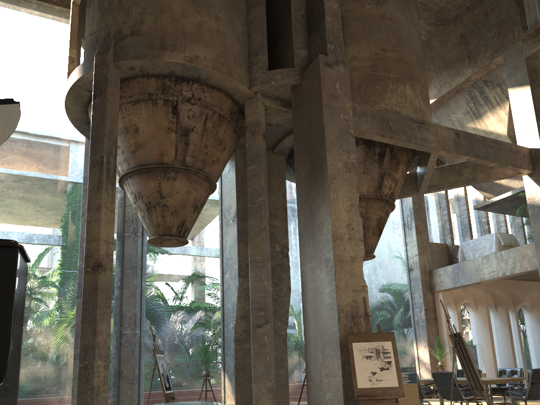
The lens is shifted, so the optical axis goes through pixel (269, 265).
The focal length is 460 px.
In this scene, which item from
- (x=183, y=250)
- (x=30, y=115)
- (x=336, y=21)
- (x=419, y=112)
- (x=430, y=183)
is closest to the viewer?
(x=336, y=21)

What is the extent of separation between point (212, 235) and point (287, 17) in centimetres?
1574

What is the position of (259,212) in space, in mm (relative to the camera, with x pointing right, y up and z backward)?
(-193, 991, -8676)

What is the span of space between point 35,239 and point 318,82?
134 ft

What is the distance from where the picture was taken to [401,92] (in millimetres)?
10332

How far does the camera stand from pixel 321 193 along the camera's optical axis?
7.86 m

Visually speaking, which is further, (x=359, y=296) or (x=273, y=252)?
(x=273, y=252)

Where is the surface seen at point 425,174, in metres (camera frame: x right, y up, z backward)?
(3.91, 2.28, -11.63)

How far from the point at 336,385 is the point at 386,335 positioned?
110 centimetres

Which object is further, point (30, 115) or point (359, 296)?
point (30, 115)

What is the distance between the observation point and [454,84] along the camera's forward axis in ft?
47.0

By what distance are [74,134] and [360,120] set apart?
20083 millimetres

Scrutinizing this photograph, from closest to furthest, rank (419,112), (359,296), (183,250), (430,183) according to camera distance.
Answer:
(359,296) < (419,112) < (430,183) < (183,250)

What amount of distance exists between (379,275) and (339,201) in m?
52.9

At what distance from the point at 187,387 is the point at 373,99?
33.7 metres

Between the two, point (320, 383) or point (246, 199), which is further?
point (246, 199)

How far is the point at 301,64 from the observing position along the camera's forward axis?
8.84 meters

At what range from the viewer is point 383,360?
6697 millimetres

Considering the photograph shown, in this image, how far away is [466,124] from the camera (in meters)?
15.0

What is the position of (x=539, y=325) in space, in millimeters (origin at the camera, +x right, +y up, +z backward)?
(9865, -2192, -16950)

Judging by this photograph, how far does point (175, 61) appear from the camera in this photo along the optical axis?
806 centimetres

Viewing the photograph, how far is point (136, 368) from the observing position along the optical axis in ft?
36.1

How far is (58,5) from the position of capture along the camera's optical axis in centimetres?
1279
